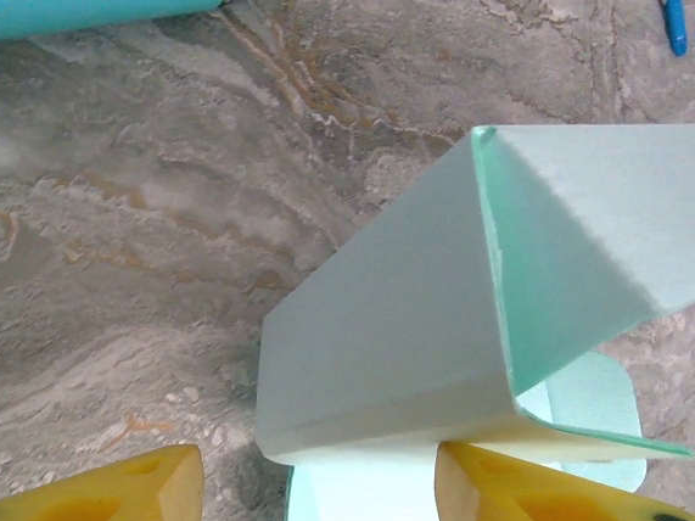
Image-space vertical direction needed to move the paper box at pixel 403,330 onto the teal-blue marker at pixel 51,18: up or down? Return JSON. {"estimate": "up"}
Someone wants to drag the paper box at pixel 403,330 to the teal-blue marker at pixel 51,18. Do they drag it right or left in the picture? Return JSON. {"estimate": "left"}
